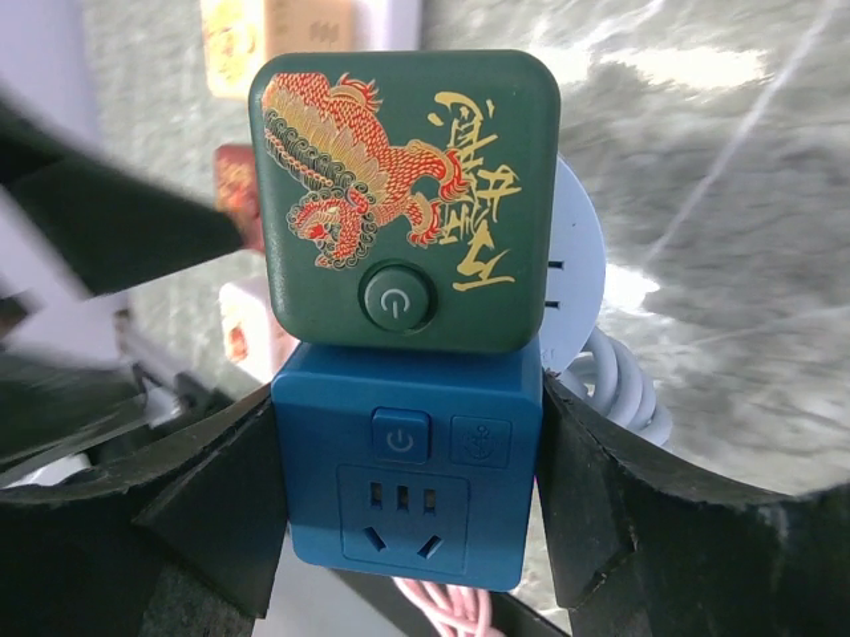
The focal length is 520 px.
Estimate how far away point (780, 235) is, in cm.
20.7
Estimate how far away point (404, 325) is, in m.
0.10
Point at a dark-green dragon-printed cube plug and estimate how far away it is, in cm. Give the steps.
Position in the image: (405, 165)
Opposite edges: (405, 52), (405, 348)
Size in pixels = 348 - 52 = 296 px
True size: about 5.4 cm
Depth = focal length * true size / size in pixels = 520 * 5.4 / 296 = 9.5 cm
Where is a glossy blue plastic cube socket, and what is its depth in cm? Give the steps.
Position in the image: (408, 445)
Opposite edges: (284, 469), (534, 464)
Size in pixels = sqrt((534 - 284)^2 + (469 - 464)^2) = 250 px
True size: about 5.7 cm
Depth = focal length * true size / size in pixels = 520 * 5.7 / 250 = 11.9 cm
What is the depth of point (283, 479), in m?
0.12
